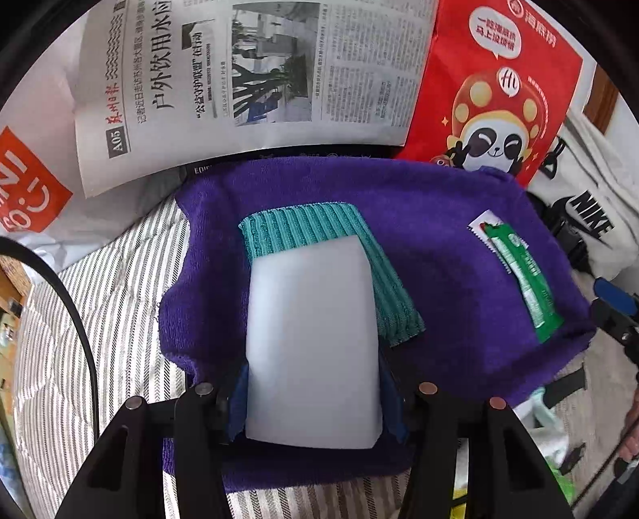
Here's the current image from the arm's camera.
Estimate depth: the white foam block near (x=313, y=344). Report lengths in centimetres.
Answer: 9.1 centimetres.
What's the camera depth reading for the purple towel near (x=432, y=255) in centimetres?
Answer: 18.4 centimetres.
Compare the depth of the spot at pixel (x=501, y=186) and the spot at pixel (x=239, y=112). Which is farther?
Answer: The spot at pixel (x=501, y=186).
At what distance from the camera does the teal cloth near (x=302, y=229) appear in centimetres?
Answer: 16.3 centimetres.
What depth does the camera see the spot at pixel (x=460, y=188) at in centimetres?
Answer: 22.5 centimetres.
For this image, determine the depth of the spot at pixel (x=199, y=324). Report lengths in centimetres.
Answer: 10.3 centimetres.
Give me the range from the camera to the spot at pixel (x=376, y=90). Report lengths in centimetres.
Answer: 16.6 centimetres.
